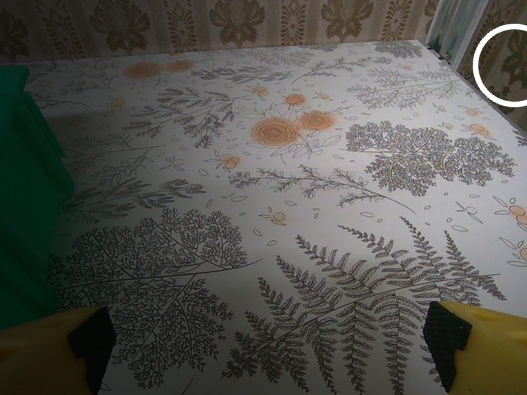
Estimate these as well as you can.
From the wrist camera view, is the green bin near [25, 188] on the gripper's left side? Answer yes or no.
yes
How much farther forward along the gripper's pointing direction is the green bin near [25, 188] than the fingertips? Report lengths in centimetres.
8.5 cm
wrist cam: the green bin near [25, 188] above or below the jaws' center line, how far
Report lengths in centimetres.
up by 0.5 cm
